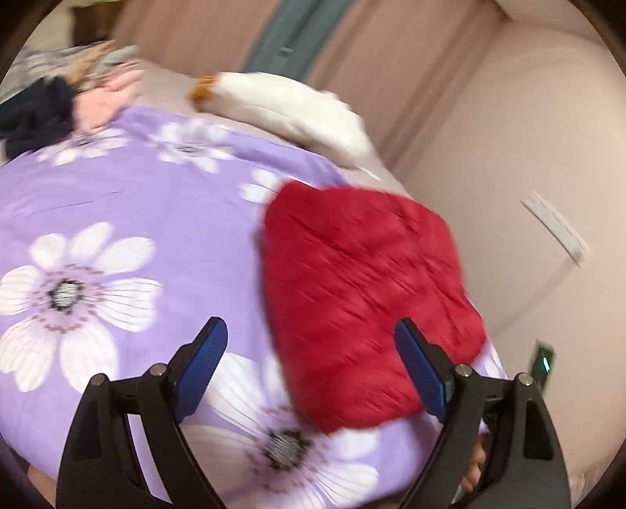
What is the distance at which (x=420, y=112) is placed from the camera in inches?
47.47

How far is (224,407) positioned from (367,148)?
773mm

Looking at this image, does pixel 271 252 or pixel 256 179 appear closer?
pixel 271 252

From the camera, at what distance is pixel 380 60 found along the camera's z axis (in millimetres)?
969

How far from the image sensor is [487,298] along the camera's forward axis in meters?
0.82

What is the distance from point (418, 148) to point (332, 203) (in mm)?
1462

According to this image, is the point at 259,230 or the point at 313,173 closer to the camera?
the point at 259,230

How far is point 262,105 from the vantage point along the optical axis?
1.821 feet

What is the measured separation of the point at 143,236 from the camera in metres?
0.26

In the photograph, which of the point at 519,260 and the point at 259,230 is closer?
the point at 259,230

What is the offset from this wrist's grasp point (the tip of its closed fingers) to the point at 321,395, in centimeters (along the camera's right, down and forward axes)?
(0.5, 8.0, 4.5)

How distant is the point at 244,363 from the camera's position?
0.719ft

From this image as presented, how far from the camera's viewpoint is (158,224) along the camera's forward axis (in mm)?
289

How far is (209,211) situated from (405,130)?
4.550ft

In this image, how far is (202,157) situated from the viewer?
47.7 centimetres

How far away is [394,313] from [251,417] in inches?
6.53

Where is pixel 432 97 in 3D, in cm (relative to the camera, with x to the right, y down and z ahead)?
(74.1, -100.2, 113.4)

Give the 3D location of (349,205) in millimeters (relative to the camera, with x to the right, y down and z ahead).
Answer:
(38, -55, 254)

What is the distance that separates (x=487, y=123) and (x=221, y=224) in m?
1.40

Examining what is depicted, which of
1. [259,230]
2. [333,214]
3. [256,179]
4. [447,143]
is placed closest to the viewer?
[333,214]

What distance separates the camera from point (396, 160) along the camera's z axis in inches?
56.18

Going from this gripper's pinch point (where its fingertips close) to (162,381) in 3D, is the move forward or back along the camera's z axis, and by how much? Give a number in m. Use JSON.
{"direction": "back", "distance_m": 0.070}

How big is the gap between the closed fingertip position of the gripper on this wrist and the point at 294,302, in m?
0.11

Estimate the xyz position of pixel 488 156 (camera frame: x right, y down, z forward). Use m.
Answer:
(0.885, -0.515, 0.911)

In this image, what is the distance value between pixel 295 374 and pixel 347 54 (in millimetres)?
1415

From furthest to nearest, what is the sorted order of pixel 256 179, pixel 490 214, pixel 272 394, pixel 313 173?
pixel 490 214 > pixel 313 173 > pixel 256 179 > pixel 272 394

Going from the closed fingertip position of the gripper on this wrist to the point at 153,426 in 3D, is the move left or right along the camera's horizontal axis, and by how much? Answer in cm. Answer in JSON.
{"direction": "left", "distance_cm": 4.6}
